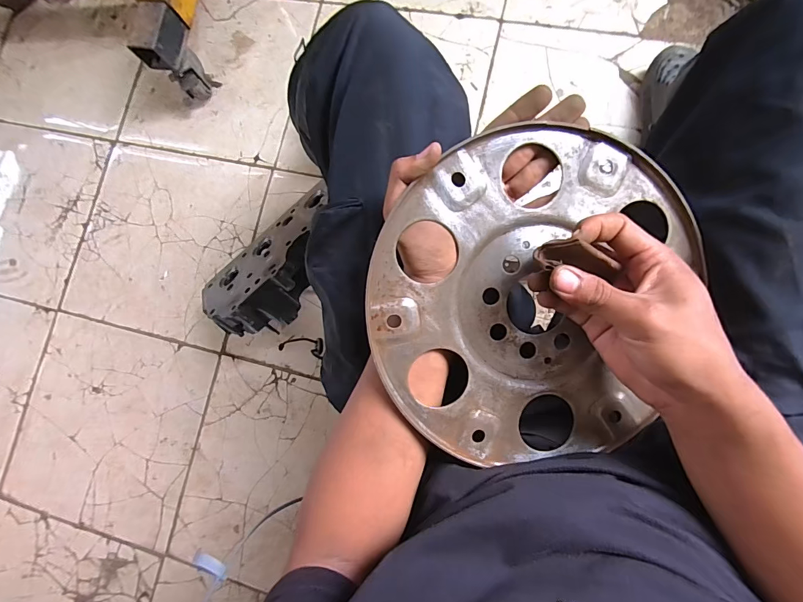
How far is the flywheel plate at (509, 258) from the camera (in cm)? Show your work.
Opposite edges: (529, 122), (529, 462)
Real size ≈ 26.8 cm
Size in the image = 462 − 122 = 340 px
Focal length ≈ 390 px
Distance from the camera = focal length × real size / size in the image = 390 × 26.8 / 340 = 30.7 cm
